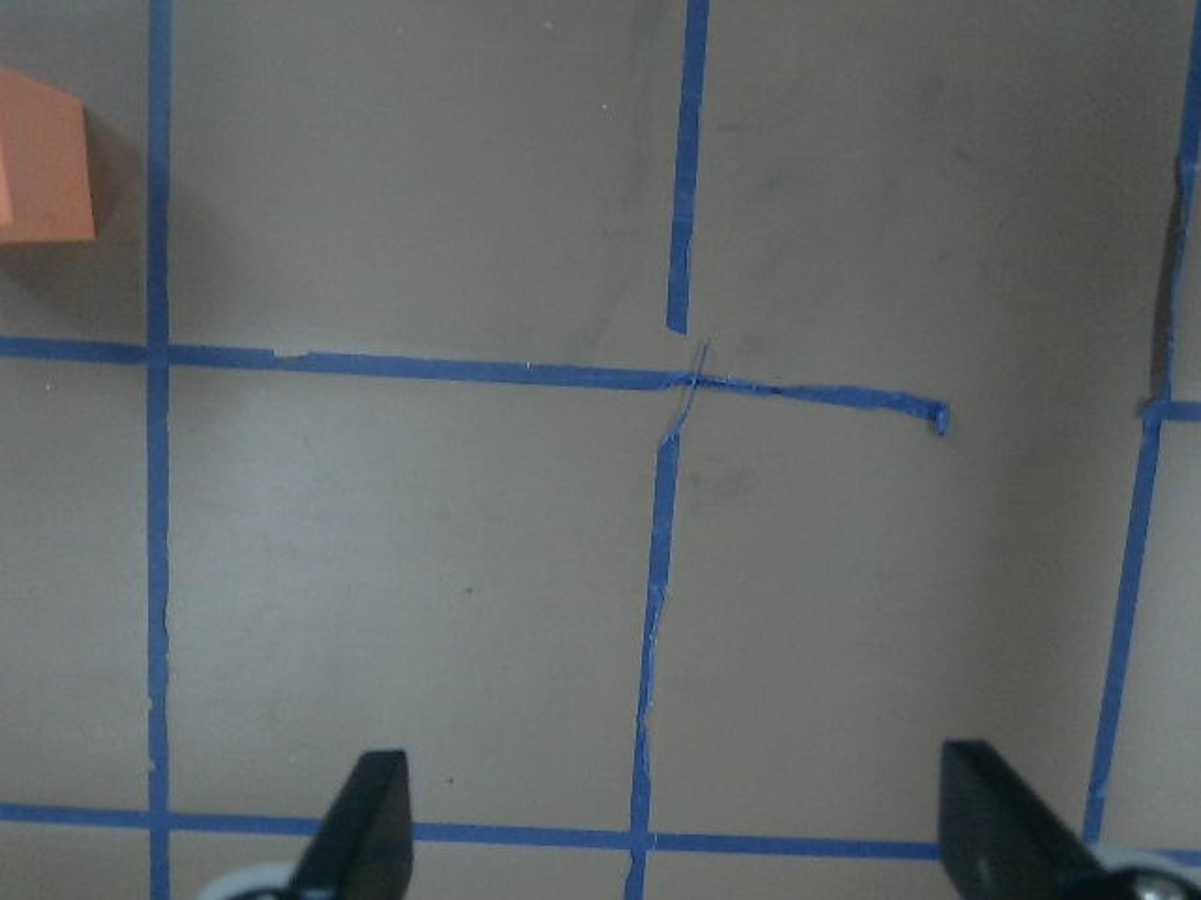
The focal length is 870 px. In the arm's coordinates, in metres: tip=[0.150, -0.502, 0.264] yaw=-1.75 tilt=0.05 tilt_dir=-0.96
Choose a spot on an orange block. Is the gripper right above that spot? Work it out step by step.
Orange block: pixel (44, 145)
Going straight down, the gripper lands at: (616, 533)
Gap right in the image ≈ -0.238 m
Gap up in the image ≈ 0.177 m
Image right, in the arm's axes = (cos(yaw), sin(yaw)) = (cos(-1.75), sin(-1.75)) = (-0.178, -0.984)
Image up, in the arm's axes = (-sin(yaw), cos(yaw)) = (0.984, -0.178)
Move = gap right × image right + gap up × image up = -0.238 × (-0.178, -0.984) + 0.177 × (0.984, -0.178) = (0.217, 0.203) m
Goal = tip + move = (0.150, -0.502) + (0.217, 0.203) = (0.367, -0.299) m
Length of the move = √(0.217² + 0.203²) = 0.297 m
Lined up (within 0.02 m)? 0.297 ≥ 0.02, so no
